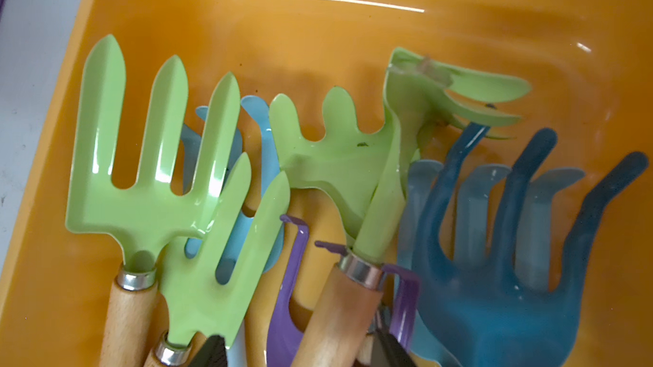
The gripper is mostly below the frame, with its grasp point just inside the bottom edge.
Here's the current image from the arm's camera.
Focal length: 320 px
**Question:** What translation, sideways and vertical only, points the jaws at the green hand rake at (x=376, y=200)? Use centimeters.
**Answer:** Right: 3.0 cm, up: 1.6 cm

